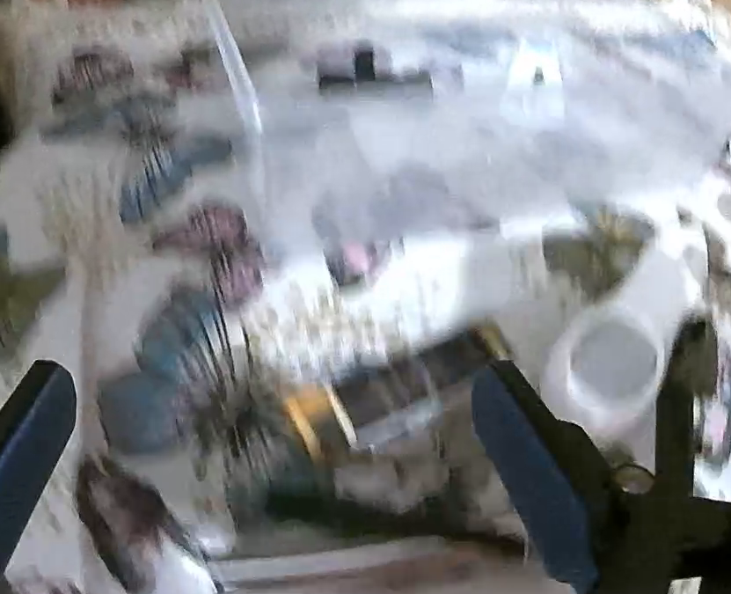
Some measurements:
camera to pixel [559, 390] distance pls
15.4 centimetres
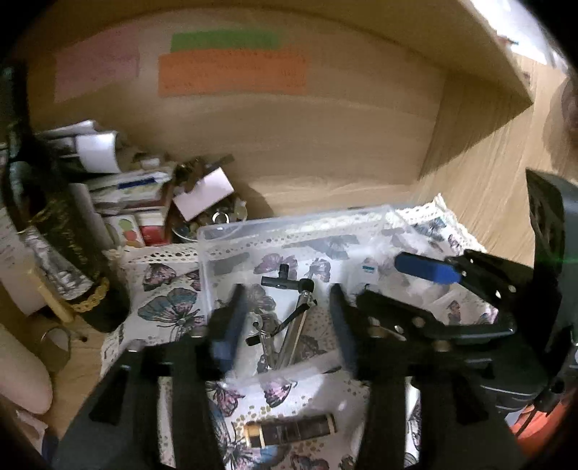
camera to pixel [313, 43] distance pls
22.4 centimetres
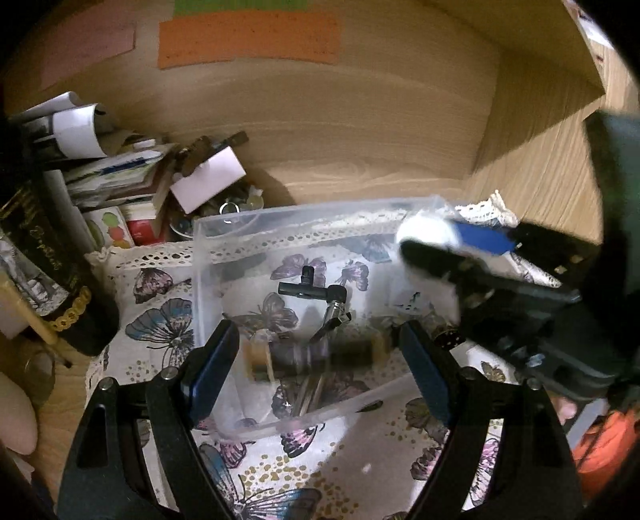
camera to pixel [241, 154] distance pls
26.9 centimetres
